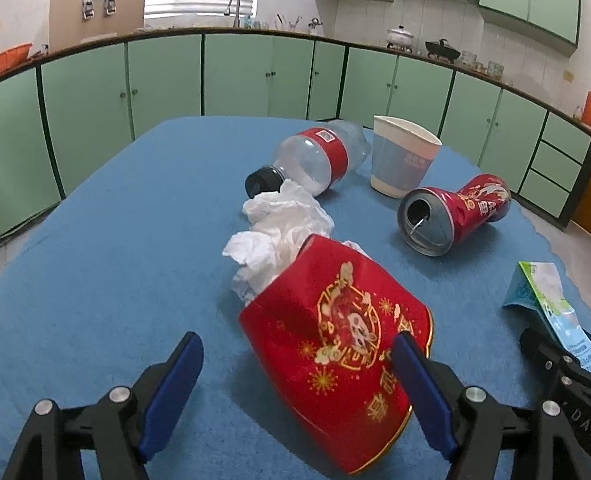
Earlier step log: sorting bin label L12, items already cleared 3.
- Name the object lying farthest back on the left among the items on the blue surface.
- It is a clear plastic bottle with a dark cap and a red label.
- Which is the far one, the blue table mat at pixel [106, 283] or the empty plastic bottle at pixel [316, 160]? Use a full sentence.
- Of the blue table mat at pixel [106, 283] and the empty plastic bottle at pixel [316, 160], the more distant from the viewpoint is the empty plastic bottle.
- What is the depth value of the white paper cup at pixel [401, 155]? [cm] Use a full sentence.
- The distance from the camera to the white paper cup at pixel [401, 155] is 26.1 cm.
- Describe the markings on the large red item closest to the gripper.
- Gold festive designs with starbursts
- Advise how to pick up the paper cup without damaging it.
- Grip it gently by its sides with light pressure, since thin paper walls crush easily.
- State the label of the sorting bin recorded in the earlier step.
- The sorting bin label was L12.
- Does the camera see point [151, 178] at a greater distance than the red can at pixel [454, 212]? Reply YES or NO.
- YES
